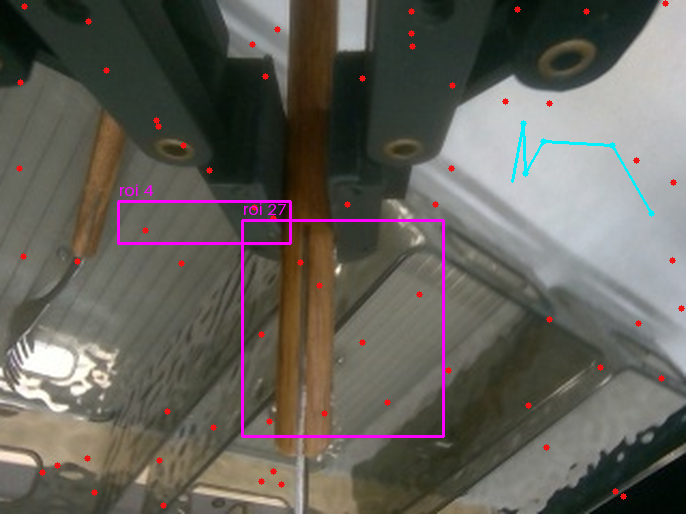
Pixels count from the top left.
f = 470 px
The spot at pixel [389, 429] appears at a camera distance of 36.6 centimetres.
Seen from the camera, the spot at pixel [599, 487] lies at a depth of 38.6 centimetres.
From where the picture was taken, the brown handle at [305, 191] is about 8.9 centimetres away.
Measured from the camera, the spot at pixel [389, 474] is 35.0 centimetres away.
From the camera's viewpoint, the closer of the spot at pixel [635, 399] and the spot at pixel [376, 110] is the spot at pixel [376, 110].
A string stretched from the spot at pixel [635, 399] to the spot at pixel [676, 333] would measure 6.6 centimetres.
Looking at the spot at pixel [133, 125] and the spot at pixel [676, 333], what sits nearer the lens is the spot at pixel [133, 125].
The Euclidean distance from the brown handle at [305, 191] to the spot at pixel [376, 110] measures 3.2 centimetres.
